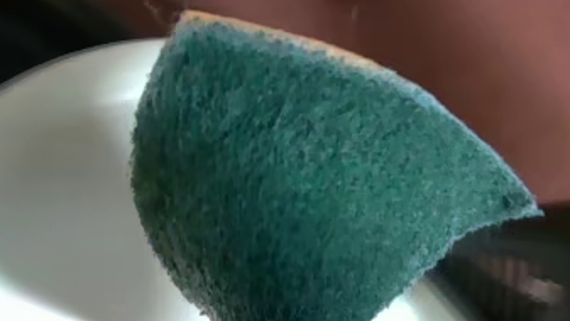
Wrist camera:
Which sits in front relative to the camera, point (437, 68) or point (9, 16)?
Point (9, 16)
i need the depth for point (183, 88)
74 mm
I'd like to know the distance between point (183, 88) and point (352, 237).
30 mm
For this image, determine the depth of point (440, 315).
198 mm
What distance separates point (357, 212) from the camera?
75 mm
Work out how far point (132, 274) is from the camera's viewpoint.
183 mm
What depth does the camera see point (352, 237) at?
75 mm
